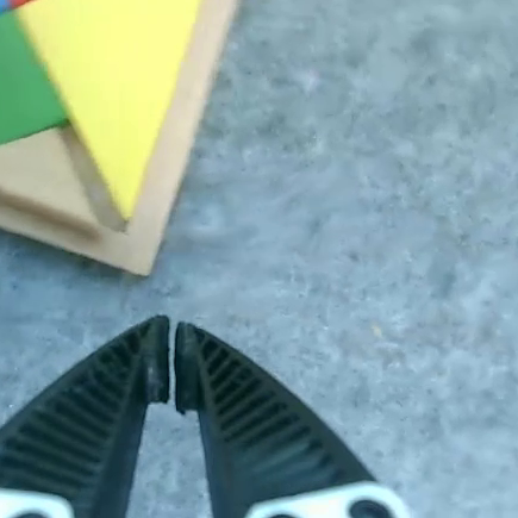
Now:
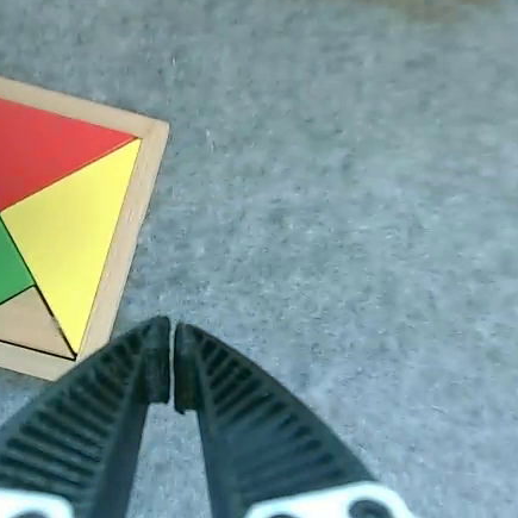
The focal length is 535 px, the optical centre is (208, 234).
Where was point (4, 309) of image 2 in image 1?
[24, 151]
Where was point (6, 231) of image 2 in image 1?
[27, 36]
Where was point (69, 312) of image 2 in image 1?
[117, 162]
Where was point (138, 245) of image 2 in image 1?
[218, 74]
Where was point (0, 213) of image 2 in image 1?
[20, 9]
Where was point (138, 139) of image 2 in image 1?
out of view
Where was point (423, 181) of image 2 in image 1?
out of view
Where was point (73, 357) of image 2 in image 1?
[120, 226]
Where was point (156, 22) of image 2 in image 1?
out of view
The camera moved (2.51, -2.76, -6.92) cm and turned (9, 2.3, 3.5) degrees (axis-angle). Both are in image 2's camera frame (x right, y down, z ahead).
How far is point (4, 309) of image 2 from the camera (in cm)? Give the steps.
In image 1: (24, 151)
Lens distortion: small
Corrected for the turn = (24, 151) rotated by (-9, -2.3, -3.5) degrees = (-1, 247)
Disparity in y = 247 - 309 = -62 px
Pixels from centre = 247 - 234 = 13 px
Depth = (focal length * move down - pixels from centre * move ahead) / disparity = (535 * (-2.76) - 13 * (-6.92)) / (-62) = (-1476.6 - (-89.96)) / (-62) = -1386.64 / (-62) = 22.4 cm
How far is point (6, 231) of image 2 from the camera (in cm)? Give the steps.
In image 1: (27, 36)
Lens distortion: small
Corrected for the turn = (27, 36) rotated by (-9, -2.3, -3.5) degrees = (2, 136)
Disparity in y = 136 - 231 = -95 px
Pixels from centre = 136 - 234 = -98 px
Depth = (focal length * move down - pixels from centre * move ahead) / disparity = (535 * (-2.76) - (-98) * (-6.92)) / (-95) = (-1476.6 - 678.16) / (-95) = -2154.76 / (-95) = 22.7 cm
